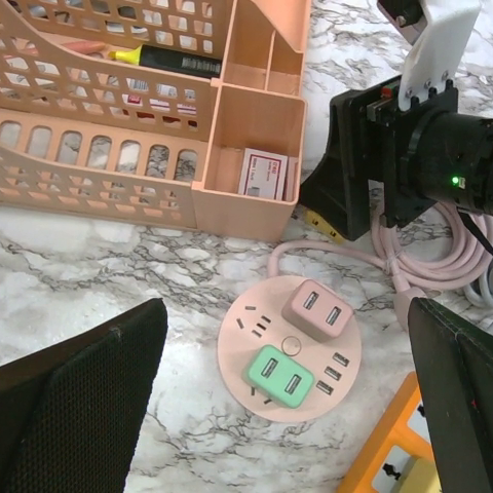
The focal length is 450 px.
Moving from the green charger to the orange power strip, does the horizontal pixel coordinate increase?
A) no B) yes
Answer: B
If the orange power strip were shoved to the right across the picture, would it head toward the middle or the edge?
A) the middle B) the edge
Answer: B
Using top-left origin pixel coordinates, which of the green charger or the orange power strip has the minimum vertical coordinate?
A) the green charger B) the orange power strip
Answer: A
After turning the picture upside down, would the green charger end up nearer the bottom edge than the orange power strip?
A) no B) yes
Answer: B
